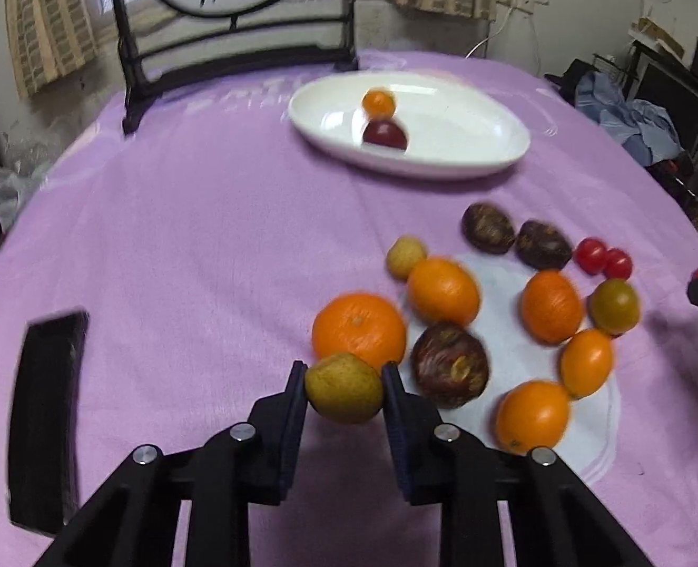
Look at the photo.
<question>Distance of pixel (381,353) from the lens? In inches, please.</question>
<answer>Roughly 5.5 in.</answer>
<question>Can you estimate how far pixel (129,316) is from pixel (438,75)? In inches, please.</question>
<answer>My estimate is 20.7 in.</answer>
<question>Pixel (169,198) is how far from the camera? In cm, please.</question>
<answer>Roughly 24.6 cm.</answer>
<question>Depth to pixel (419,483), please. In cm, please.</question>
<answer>It's about 6.2 cm away.</answer>
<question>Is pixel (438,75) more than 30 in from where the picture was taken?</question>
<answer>No.</answer>
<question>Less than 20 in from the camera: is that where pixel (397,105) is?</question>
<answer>Yes.</answer>
